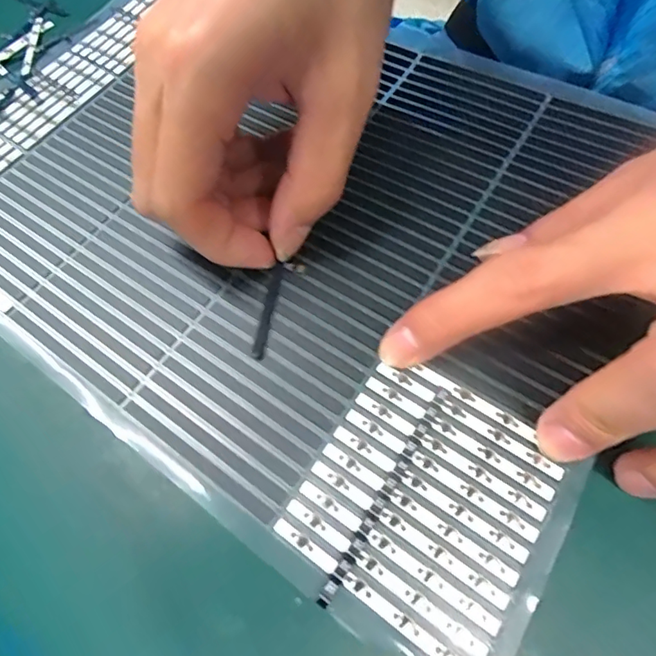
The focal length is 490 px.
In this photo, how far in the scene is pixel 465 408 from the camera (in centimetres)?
16.5

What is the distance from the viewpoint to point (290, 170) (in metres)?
0.165

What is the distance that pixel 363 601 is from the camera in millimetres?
141

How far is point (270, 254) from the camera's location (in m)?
0.182

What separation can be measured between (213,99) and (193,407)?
0.099 metres

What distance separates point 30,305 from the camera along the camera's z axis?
18.0cm

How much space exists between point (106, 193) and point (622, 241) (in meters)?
0.194

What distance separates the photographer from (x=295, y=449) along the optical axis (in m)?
0.161

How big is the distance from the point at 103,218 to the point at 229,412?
4.07 inches

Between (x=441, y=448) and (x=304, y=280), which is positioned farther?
(x=304, y=280)

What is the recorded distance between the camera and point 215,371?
17.1 centimetres

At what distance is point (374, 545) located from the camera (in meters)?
0.147

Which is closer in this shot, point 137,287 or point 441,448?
point 441,448

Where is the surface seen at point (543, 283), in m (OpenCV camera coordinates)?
(0.061, -0.014, 0.151)

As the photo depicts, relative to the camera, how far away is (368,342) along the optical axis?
177mm

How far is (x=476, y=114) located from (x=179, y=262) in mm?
149

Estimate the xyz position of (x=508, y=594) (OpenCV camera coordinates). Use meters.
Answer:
(0.046, 0.069, 0.143)

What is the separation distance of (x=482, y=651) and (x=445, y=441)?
0.052 m

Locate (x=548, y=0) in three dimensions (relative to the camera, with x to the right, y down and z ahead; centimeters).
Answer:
(10.5, -15.8, 23.9)

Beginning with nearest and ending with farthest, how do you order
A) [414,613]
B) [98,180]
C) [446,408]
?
[414,613] < [446,408] < [98,180]

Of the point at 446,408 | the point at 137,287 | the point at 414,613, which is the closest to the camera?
the point at 414,613

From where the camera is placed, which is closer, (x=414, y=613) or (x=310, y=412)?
(x=414, y=613)

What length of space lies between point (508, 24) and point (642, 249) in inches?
6.97
